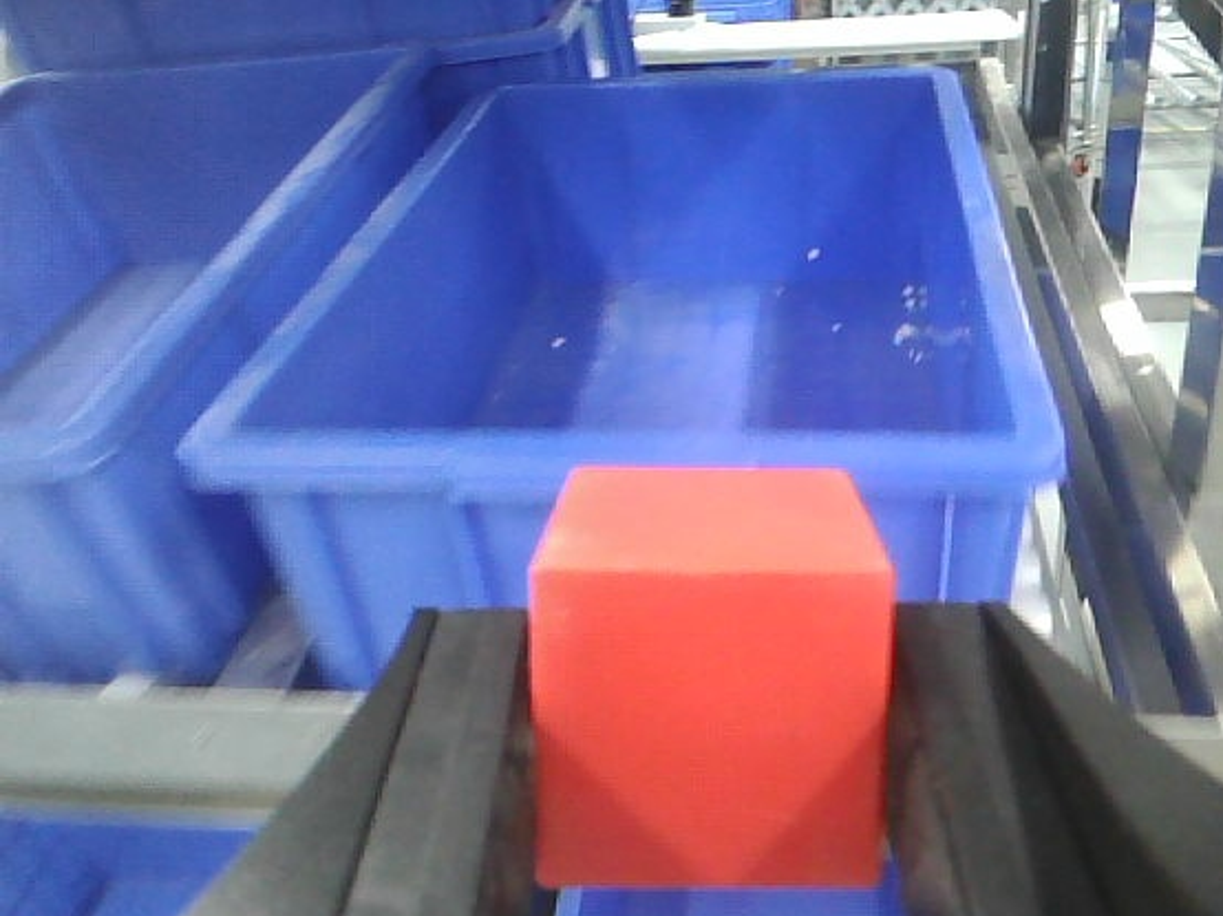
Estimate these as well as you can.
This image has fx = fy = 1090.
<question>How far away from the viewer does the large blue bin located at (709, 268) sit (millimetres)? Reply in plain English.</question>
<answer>The distance between the lens and the large blue bin located at (709, 268) is 908 millimetres.</answer>
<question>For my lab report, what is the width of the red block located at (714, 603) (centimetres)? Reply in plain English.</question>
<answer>In reality, the red block located at (714, 603) is 3.4 centimetres wide.</answer>
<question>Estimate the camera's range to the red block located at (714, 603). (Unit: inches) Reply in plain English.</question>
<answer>The z-distance from the camera to the red block located at (714, 603) is 3.9 inches.</answer>
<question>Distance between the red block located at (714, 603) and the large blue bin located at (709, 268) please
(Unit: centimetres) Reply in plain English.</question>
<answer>Taking depth into account, the red block located at (714, 603) and the large blue bin located at (709, 268) are 81.7 centimetres apart.</answer>
